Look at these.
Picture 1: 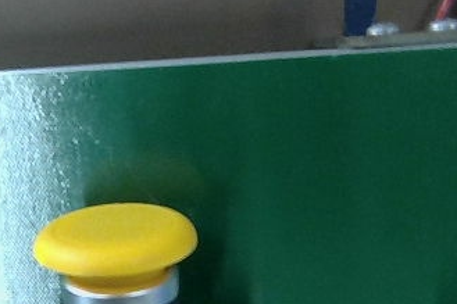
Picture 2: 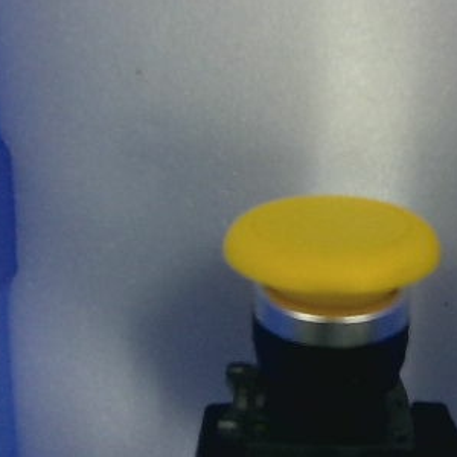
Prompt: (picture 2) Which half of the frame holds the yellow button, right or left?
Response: right

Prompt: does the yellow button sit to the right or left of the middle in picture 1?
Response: left

